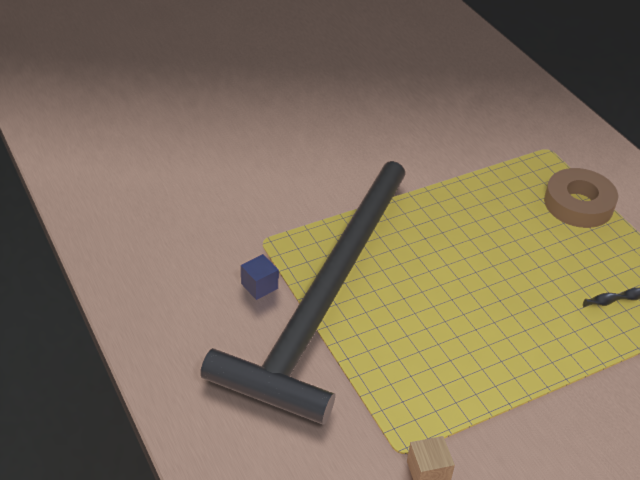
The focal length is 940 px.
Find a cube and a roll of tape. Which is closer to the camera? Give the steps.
Cube: pixel (430, 459), depth: about 70.8 cm
Roll of tape: pixel (578, 208), depth: about 92.7 cm
Depths: 70.8 < 92.7
Answer: cube
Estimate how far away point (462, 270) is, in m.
0.886
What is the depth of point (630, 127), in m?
2.297
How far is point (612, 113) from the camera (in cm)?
233.6
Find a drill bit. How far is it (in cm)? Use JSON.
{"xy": [613, 297], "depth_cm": 85.6}
